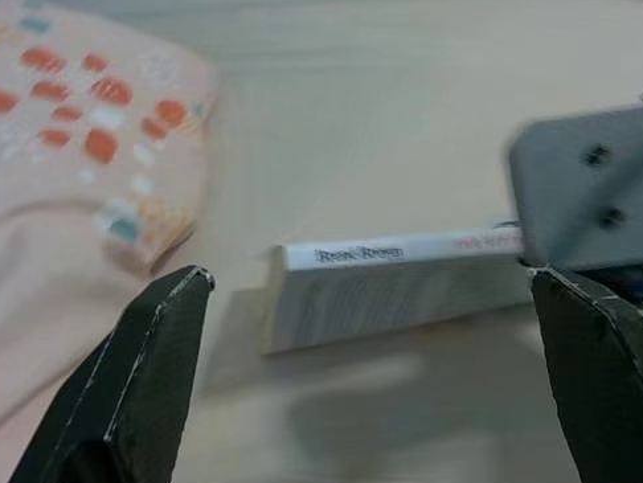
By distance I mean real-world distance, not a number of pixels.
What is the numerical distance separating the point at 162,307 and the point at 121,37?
0.543m

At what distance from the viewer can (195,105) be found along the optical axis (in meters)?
0.553

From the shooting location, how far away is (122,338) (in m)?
0.080

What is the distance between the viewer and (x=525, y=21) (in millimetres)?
793

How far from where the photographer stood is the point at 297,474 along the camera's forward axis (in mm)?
293

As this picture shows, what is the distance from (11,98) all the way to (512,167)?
373mm

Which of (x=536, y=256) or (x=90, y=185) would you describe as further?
(x=90, y=185)

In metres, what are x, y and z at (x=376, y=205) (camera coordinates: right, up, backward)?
(0.047, 0.030, -0.454)

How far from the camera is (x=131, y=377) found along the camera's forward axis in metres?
0.074

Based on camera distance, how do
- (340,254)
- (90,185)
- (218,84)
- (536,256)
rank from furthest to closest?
(218,84) > (90,185) > (340,254) > (536,256)

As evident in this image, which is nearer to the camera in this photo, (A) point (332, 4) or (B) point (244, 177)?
(B) point (244, 177)

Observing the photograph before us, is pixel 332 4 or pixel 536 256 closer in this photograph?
pixel 536 256

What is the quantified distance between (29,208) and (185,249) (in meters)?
0.134

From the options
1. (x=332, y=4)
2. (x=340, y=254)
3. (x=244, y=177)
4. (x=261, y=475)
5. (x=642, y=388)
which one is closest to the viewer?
(x=642, y=388)

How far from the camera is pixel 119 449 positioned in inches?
2.68

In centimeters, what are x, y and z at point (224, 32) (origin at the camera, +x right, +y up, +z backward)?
(-15.0, 32.5, -82.5)

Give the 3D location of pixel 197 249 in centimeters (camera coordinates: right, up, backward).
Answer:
(-9.8, -0.6, -43.1)

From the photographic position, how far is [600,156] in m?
0.160

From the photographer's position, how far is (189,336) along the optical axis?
0.324 ft

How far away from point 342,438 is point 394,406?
0.116 ft

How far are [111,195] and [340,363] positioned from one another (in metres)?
0.191

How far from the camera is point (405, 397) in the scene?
31.4cm

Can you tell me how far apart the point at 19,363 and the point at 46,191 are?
0.119m
